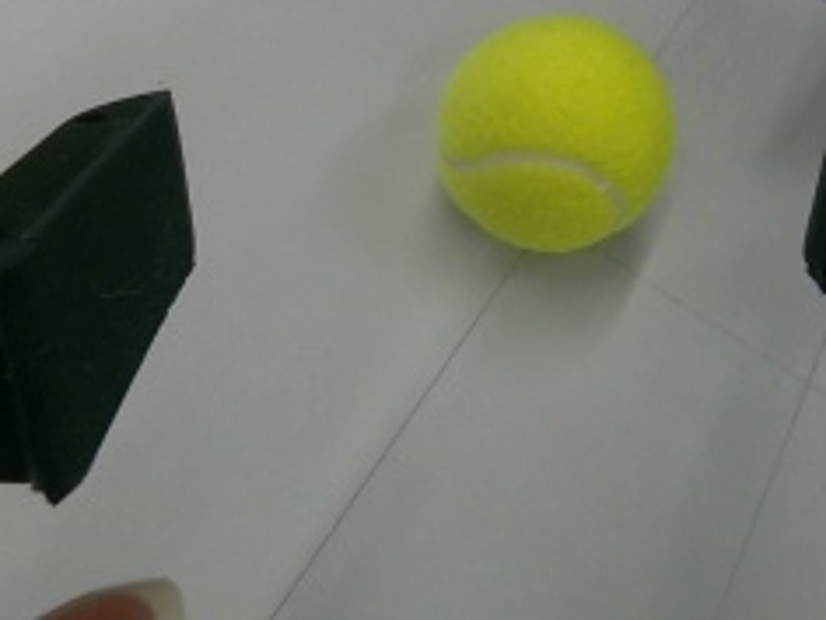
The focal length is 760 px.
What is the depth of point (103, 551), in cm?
17.8
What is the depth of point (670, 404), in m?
0.22
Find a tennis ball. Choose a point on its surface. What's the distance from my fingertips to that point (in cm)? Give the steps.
Where the fingertips would meet: at (484, 167), depth ≈ 10.8 cm
Tennis ball: at (558, 110), depth ≈ 18.8 cm
Ahead = object depth - fingertip depth = 18.8 - 10.8 = 8.0 cm
Right of the fingertips ≈ 2.2 cm
Down from the fingertips ≈ -1.8 cm
Distance = √(ahead² + right² + down²) = √(8.0² + 2.2² + (-1.8)²) = 8.5 cm
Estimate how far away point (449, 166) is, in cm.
20.8
